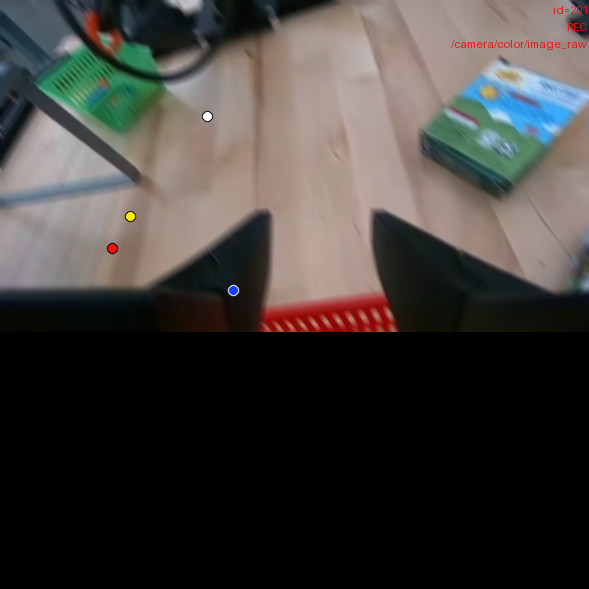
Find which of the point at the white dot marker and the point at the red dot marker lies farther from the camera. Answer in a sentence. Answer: I think the point at the white dot marker.
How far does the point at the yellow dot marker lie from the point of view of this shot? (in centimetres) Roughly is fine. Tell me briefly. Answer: Around 33 centimeters.
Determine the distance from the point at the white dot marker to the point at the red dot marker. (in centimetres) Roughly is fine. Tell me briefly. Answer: About 17 centimeters.
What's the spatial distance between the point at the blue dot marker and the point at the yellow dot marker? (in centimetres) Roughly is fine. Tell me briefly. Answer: approx 31 centimeters
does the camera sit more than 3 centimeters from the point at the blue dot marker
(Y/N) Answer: Y.
